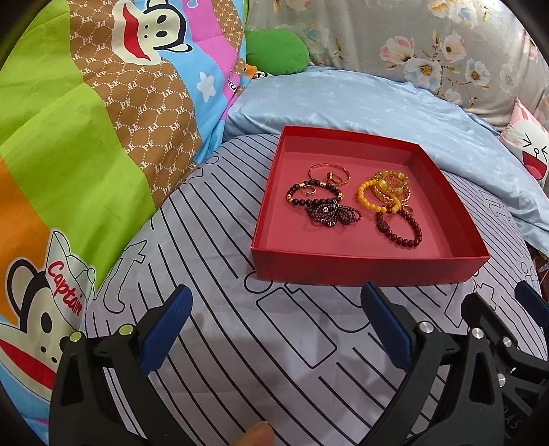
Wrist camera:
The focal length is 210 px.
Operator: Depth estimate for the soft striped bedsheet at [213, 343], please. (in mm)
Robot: about 147 millimeters
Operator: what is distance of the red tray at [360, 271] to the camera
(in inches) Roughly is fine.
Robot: about 6 inches
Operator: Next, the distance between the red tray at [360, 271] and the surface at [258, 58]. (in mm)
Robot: about 908 millimeters
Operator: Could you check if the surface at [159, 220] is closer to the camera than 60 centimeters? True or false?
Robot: true
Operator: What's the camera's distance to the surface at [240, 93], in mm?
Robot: about 491 millimeters
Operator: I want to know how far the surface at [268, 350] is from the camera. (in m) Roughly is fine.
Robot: about 0.14 meters
